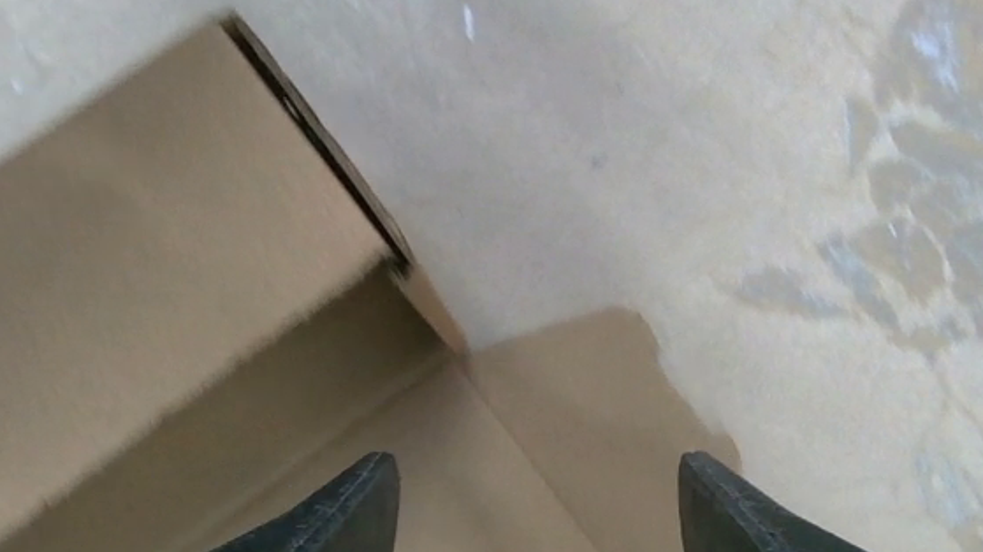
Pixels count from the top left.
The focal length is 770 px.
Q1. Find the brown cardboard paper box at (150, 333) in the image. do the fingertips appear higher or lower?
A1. lower

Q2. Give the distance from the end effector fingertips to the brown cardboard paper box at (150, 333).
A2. 7.2 cm

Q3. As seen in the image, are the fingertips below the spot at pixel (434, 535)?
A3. no

